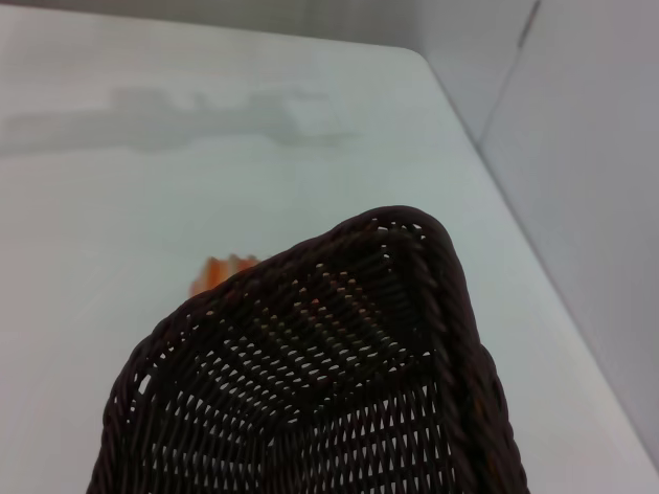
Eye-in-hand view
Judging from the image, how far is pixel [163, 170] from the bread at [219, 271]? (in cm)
12.6
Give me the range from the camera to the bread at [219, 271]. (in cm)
48.1
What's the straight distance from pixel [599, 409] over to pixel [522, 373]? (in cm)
5.9
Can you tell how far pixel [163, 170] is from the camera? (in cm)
55.2
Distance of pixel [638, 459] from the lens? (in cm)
43.6
